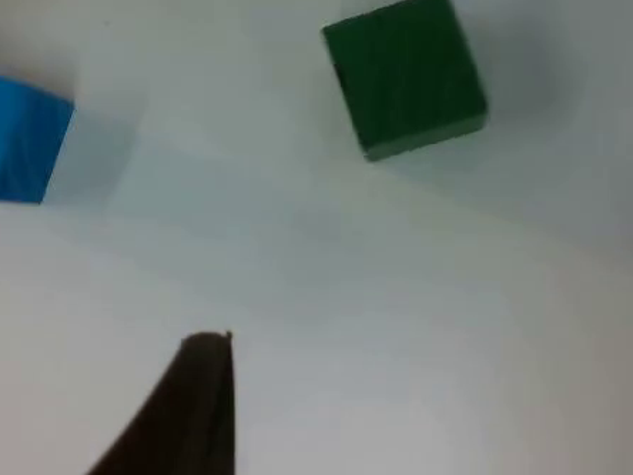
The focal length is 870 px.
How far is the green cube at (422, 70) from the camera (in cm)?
30.7
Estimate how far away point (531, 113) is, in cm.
35.3
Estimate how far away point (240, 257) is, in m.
0.37
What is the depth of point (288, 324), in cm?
35.9
